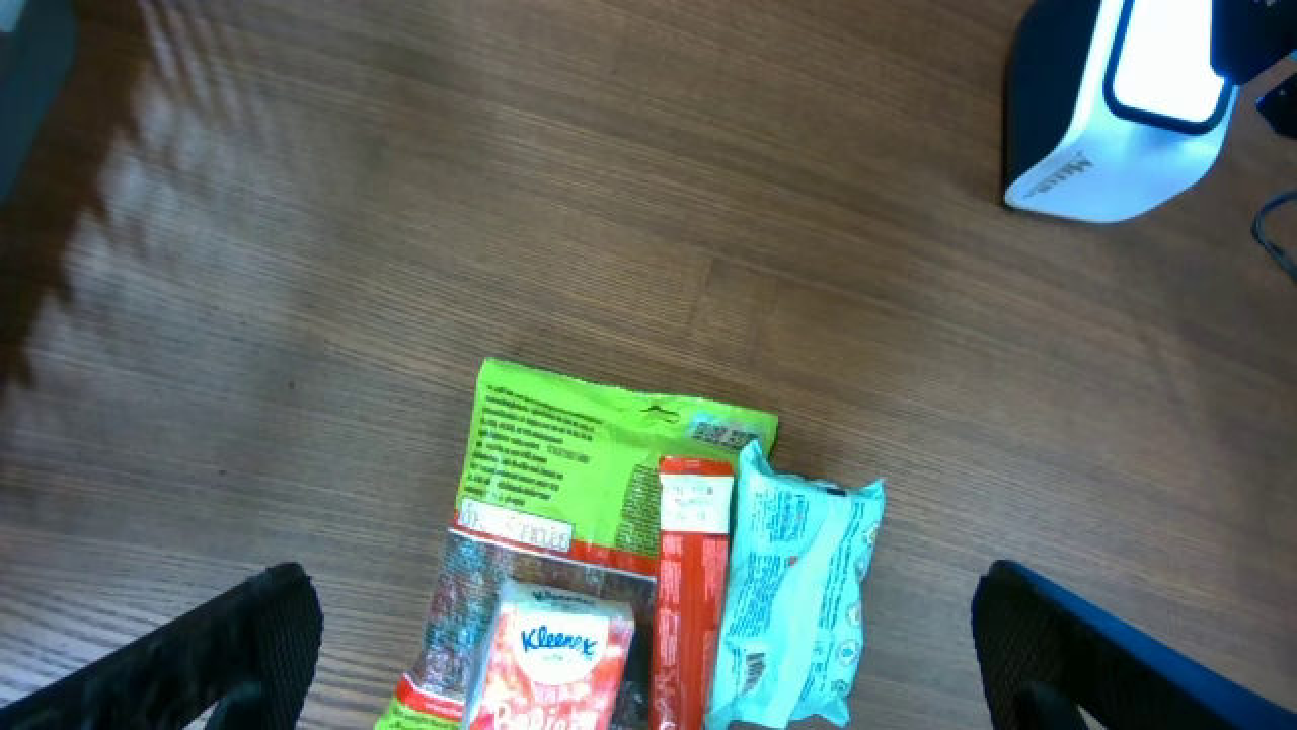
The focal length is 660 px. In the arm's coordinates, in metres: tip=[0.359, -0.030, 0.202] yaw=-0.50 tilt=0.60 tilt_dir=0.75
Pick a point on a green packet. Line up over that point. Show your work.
Green packet: pixel (570, 436)
Where the gripper would land: (551, 492)
Offset right in the image ≈ 0.009 m
Offset up in the image ≈ 0.024 m
Image right, in the arm's axes = (cos(yaw), sin(yaw)) = (cos(-0.50), sin(-0.50)) = (0.878, -0.479)
Image up, in the arm's axes = (-sin(yaw), cos(yaw)) = (0.479, 0.878)
Move = offset right × image right + offset up × image up = 0.009 × (0.878, -0.479) + 0.024 × (0.479, 0.878) = (0.019, 0.017) m
New position = tip + move = (0.359, -0.030) + (0.019, 0.017) = (0.378, -0.013) m
Length of the move = √(0.019² + 0.017²) = 0.025 m
Lined up already (within 0.02 m)? 0.025 ≥ 0.02, so no
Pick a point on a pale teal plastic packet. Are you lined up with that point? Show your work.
Pale teal plastic packet: pixel (791, 647)
Where the gripper would land: (551, 492)
Offset right in the image ≈ 0.108 m
Offset up in the image ≈ -0.069 m
Image right, in the arm's axes = (cos(yaw), sin(yaw)) = (cos(-0.50), sin(-0.50)) = (0.878, -0.479)
Image up, in the arm's axes = (-sin(yaw), cos(yaw)) = (0.479, 0.878)
Move = offset right × image right + offset up × image up = 0.108 × (0.878, -0.479) + (-0.069) × (0.479, 0.878) = (0.062, -0.112) m
New position = tip + move = (0.359, -0.030) + (0.062, -0.112) = (0.421, -0.142) m
Length of the move = √(0.062² + (-0.112)²) = 0.128 m
Lined up (within 0.02 m)? 0.128 ≥ 0.02, so no
